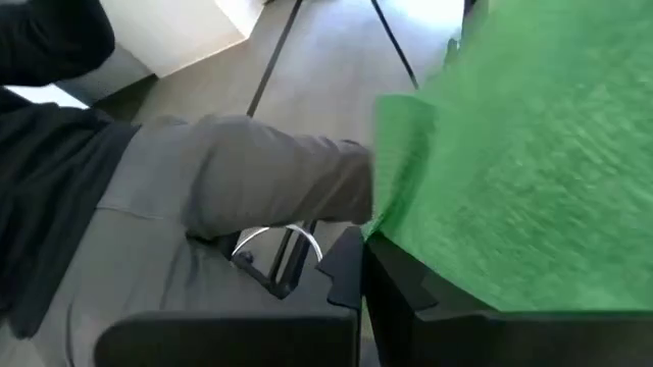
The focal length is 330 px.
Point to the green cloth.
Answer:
(510, 153)

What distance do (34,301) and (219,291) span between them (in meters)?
0.258

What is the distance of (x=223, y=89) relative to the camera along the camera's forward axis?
2.380 m

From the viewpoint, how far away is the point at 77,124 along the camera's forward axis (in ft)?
1.776

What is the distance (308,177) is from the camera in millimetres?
534

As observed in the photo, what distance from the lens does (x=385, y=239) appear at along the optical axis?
3.77 inches

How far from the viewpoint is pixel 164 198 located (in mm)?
493

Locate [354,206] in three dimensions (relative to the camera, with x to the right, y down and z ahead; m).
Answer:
(0.038, 0.038, 0.571)

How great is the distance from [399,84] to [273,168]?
1.065 m

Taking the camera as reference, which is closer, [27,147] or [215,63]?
[27,147]

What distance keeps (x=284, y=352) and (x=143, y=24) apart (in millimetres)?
3310

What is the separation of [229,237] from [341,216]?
0.216 meters

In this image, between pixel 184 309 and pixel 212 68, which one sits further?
pixel 212 68

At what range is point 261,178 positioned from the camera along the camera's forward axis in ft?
1.727

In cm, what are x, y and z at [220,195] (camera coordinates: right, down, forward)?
(-17.8, 1.7, 52.5)

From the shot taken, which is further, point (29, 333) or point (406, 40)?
point (406, 40)

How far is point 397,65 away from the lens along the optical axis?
1.498m

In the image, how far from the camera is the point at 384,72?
4.997ft
